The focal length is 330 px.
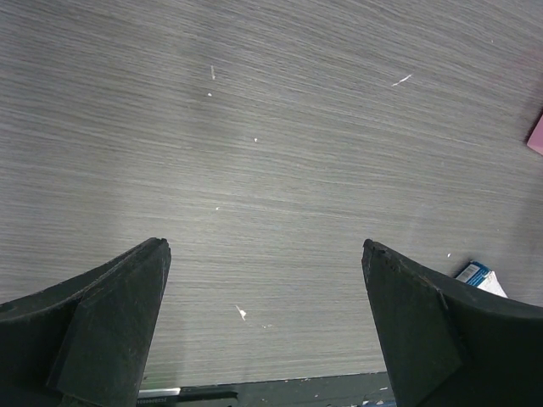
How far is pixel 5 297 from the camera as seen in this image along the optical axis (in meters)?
0.281

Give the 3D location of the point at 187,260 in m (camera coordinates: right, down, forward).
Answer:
(-0.082, 0.054, 0.322)

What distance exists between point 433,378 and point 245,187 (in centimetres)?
24.6

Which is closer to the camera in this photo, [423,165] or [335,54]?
[335,54]

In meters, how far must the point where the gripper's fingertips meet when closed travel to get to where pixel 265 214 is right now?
0.181

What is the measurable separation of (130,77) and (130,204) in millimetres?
104

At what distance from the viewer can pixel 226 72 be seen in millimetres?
275

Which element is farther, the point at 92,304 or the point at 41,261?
the point at 41,261

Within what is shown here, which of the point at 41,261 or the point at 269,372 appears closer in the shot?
the point at 41,261

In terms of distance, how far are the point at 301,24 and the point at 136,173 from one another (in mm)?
189

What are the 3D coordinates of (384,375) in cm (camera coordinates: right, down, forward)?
(16.2, 24.5, 47.5)

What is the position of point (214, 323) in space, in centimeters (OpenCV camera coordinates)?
(-6.2, 12.7, 35.6)

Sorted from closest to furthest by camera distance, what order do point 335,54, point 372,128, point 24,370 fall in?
1. point 24,370
2. point 335,54
3. point 372,128

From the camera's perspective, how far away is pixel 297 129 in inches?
12.23

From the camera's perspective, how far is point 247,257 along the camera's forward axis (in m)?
0.340

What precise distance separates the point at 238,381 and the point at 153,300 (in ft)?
1.039

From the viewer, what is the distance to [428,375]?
0.088 metres

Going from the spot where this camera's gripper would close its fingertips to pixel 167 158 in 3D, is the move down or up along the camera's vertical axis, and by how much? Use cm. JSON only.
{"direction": "up", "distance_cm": 5.8}

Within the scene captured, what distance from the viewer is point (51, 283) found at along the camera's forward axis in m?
0.289

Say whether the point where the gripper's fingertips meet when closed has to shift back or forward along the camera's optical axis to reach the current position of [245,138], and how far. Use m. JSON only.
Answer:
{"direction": "forward", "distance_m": 0.149}

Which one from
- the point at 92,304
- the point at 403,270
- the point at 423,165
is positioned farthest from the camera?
the point at 423,165

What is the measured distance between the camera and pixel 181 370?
36.3 cm

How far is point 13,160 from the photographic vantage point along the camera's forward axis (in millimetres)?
250

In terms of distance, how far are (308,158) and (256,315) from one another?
0.592 feet

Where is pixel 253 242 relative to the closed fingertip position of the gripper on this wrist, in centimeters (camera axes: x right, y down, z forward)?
(-1.6, 2.0, 18.8)

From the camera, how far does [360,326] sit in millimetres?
426

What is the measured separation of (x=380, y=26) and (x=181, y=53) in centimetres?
18.1
